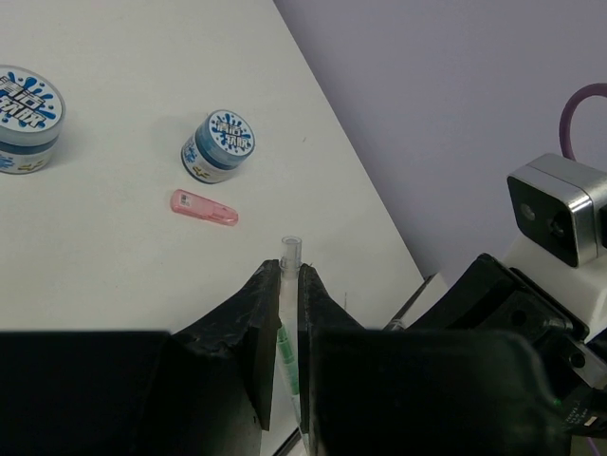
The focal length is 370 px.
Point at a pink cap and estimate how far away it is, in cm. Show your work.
Location: (186, 203)
Edges: (171, 198), (237, 220)
Apparent size = √((237 − 171)² + (220 − 198)²) = 70 px
True size ≈ 8.5 cm
Depth = focal length × true size / apparent size = 370 × 8.5 / 70 = 44.9 cm
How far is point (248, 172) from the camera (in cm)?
52.2
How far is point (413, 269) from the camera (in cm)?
70.9
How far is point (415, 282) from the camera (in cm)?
69.8
